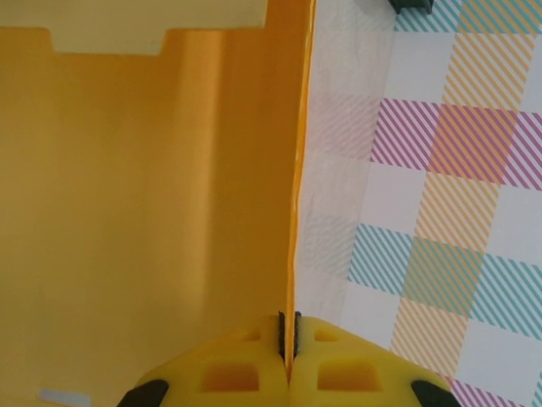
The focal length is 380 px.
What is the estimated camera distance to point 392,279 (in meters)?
0.530

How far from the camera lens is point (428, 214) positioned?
0.499 meters

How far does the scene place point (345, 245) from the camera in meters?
0.513

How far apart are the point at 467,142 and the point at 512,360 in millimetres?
278

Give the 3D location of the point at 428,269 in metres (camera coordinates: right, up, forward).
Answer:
(0.211, -0.088, 0.506)

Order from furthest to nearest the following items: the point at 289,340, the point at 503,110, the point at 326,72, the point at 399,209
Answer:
the point at 399,209 → the point at 503,110 → the point at 326,72 → the point at 289,340

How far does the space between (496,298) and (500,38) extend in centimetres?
31.7

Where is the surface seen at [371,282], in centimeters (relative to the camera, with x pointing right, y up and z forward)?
(14.4, -11.2, 54.5)

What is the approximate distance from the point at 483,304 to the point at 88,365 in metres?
0.483

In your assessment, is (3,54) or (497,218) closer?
(3,54)

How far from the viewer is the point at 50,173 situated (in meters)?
0.126

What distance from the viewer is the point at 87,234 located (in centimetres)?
12.8

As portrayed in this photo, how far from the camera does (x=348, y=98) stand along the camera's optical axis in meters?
0.405

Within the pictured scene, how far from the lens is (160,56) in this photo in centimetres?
11.8

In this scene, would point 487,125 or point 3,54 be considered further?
point 487,125

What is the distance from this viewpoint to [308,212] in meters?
0.377

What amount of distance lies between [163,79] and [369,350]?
0.317ft

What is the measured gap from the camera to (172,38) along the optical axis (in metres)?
0.118

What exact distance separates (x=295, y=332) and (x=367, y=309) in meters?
0.506

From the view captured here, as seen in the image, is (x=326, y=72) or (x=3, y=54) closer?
(x=3, y=54)

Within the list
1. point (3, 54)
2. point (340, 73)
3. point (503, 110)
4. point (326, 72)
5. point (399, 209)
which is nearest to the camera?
point (3, 54)

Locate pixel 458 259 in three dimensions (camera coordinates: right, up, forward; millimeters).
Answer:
(242, -72, 487)

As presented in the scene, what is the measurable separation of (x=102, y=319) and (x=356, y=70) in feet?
1.190
